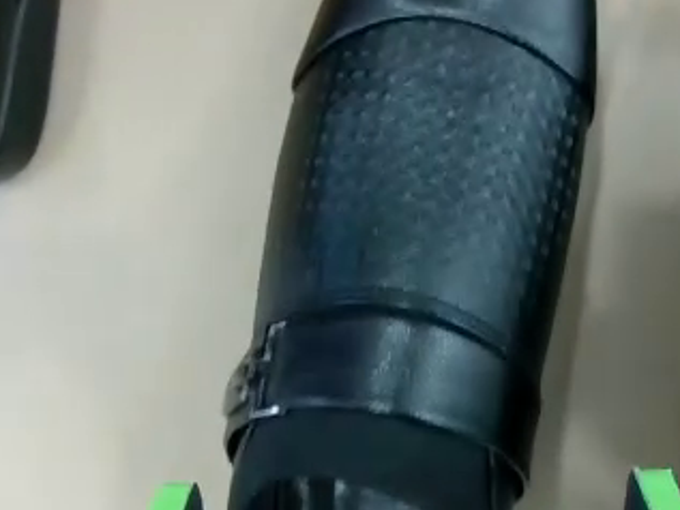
A string stretched from the spot at pixel (256, 183) to the spot at pixel (264, 354) would measure 84 millimetres.
Seen from the camera, the spot at pixel (67, 251) lies at a depth of 272 millimetres.
The z-distance from the camera to the spot at pixel (31, 266) is 277 millimetres.
The spot at pixel (164, 333) sits 269 millimetres from the camera.
The spot at pixel (164, 333) and the spot at pixel (67, 251) are 47 millimetres apart.
